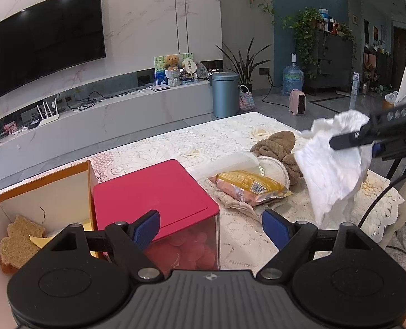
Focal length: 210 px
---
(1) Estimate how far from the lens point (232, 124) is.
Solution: Around 65.1 centimeters
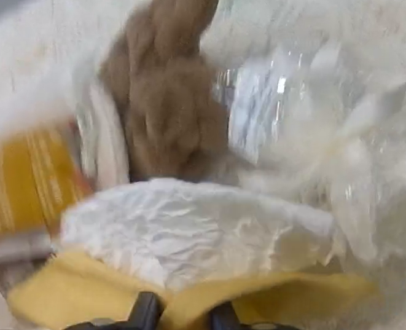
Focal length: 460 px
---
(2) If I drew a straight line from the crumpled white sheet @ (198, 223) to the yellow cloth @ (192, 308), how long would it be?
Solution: Around 2.9 centimeters
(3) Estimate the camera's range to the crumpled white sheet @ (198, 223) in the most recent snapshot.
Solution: Around 12.8 centimeters
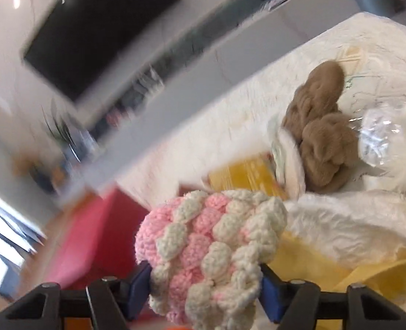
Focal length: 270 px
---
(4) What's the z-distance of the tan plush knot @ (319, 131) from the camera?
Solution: Around 22.4 centimeters
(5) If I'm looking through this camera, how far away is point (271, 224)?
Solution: Around 12.0 centimeters
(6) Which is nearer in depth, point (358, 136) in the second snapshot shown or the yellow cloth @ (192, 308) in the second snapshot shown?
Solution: The yellow cloth @ (192, 308) in the second snapshot shown
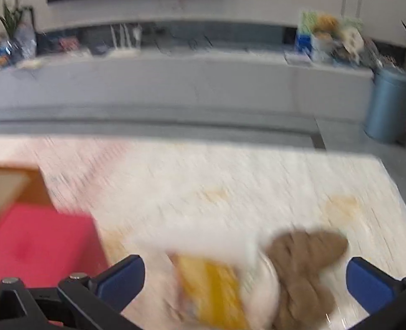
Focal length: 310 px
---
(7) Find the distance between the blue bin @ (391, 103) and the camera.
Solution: Around 138.3 centimeters
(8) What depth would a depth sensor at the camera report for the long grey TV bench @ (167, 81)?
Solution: Around 175.9 centimeters
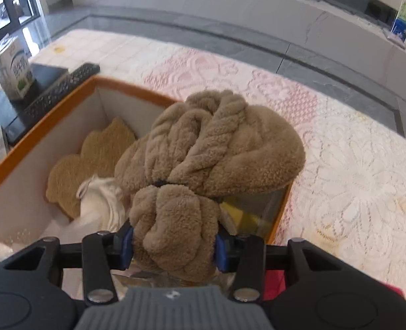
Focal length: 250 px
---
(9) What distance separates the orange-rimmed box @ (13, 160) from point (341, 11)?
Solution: Around 169.7 centimeters
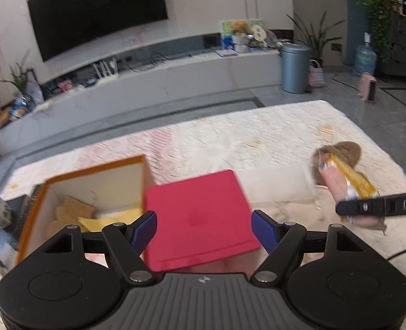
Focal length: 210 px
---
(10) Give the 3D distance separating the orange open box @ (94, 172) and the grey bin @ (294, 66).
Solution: Around 164.4 centimeters
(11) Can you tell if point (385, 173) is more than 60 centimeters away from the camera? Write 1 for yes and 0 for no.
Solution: 0
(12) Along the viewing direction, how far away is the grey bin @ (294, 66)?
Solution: Around 145.3 centimeters
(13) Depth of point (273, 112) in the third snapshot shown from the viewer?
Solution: Around 41.6 centimeters
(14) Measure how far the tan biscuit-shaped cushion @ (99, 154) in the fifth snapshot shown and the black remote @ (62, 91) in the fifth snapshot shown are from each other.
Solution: Around 22.8 centimeters
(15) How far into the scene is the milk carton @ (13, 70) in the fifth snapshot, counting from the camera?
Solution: Around 31.5 centimeters
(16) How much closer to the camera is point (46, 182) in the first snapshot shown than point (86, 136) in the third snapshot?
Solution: 207.0 centimeters
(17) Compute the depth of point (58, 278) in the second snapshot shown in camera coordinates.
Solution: Around 14.3 centimeters
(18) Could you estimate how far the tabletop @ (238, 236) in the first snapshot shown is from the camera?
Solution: Around 29.9 centimeters
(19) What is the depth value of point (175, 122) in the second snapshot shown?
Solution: Around 21.5 centimeters
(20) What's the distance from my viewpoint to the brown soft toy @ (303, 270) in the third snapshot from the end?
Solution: Around 29.9 centimeters
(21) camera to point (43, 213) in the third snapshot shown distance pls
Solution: Around 257.9 centimeters
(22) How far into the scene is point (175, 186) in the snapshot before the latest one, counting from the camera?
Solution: Around 11.2 centimeters
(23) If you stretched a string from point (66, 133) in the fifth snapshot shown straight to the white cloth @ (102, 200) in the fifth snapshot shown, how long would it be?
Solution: Around 8.0 centimeters
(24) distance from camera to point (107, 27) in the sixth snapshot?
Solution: Around 133.1 centimeters
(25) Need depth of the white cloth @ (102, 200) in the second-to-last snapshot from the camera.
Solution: Around 19.9 centimeters
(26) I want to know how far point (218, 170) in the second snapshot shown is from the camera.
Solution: Around 24.7 centimeters
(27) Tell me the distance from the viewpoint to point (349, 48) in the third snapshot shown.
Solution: Around 38.7 centimeters
